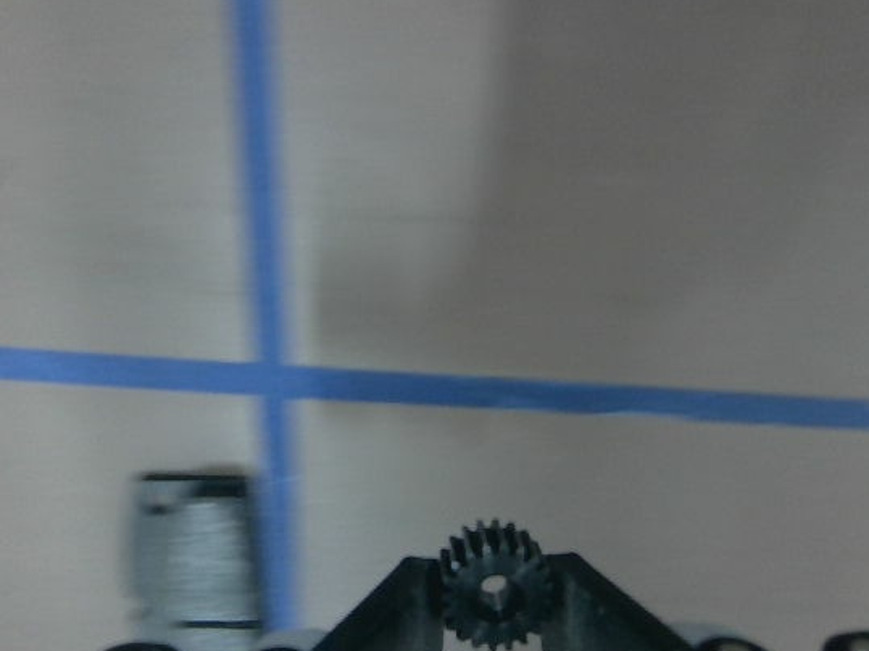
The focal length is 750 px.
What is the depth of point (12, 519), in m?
0.209
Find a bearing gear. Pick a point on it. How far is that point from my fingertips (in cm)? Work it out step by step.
Where the fingertips would meet: pixel (487, 585), depth: about 16.0 cm
Bearing gear: pixel (498, 584), depth: about 13.1 cm
Forward = object depth - fingertip depth = 13.1 - 16.0 = -2.9 cm
Right of the fingertips: about 0.0 cm
Down from the fingertips: about -1.1 cm
Straight-line distance = sqrt(forward^2 + right^2 + down^2) = sqrt((-2.9)^2 + 0.0^2 + (-1.1)^2) = 3.1 cm
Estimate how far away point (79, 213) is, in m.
0.183
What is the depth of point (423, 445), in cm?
19.7
